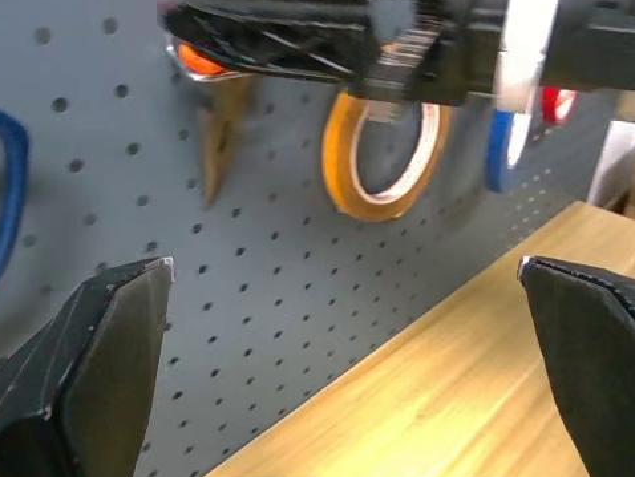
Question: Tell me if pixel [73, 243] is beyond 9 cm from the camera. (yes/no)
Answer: Yes.

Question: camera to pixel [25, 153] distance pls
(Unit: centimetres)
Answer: The camera is 16.2 cm from pixel [25, 153].

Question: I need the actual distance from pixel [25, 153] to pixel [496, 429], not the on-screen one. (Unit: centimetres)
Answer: That's roughly 33.6 cm.

